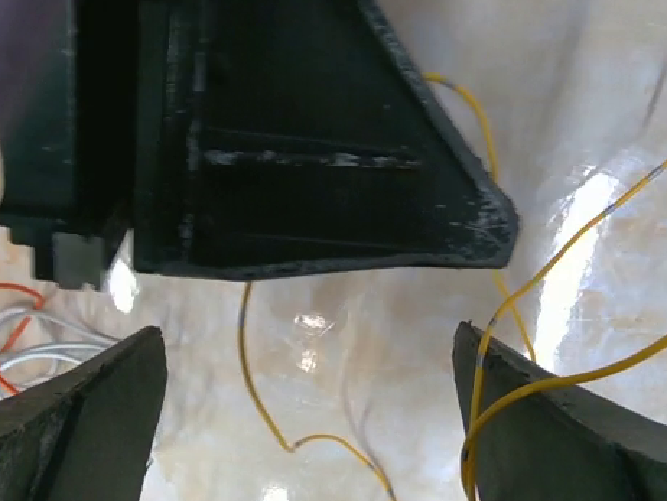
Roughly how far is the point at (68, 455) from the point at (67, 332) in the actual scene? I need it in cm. 14.2cm.
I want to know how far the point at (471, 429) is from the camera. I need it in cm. 13.0cm.
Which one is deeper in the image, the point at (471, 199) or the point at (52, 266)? The point at (471, 199).
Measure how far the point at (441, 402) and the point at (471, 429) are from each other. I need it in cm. 6.0cm.
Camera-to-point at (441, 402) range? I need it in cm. 18.9cm.
